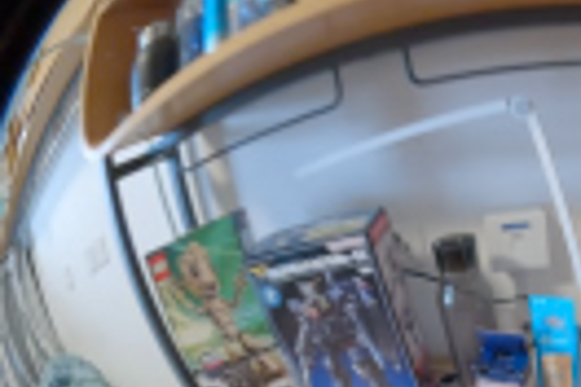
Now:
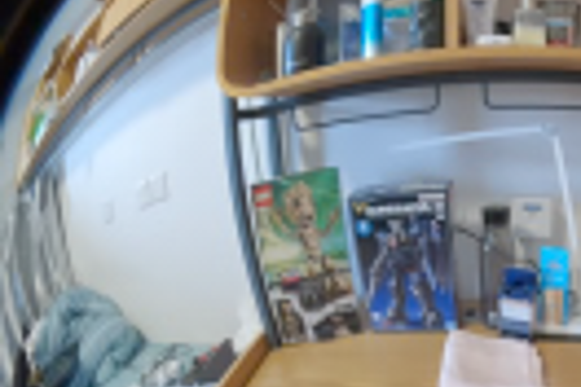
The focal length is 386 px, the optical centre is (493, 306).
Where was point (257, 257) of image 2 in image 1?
[171, 340]
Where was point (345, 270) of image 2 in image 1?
[271, 348]
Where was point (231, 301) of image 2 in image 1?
hidden
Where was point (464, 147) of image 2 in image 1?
[406, 149]
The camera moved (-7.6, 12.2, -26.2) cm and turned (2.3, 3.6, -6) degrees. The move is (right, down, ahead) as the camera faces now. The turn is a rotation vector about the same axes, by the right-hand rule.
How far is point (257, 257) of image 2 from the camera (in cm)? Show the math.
Match in image 1: (171, 340)
Lens distortion: too large to triangulate
Depth ~ 69.3 cm
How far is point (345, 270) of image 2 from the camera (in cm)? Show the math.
Match in image 1: (271, 348)
Lens distortion: too large to triangulate
Depth ~ 76.4 cm
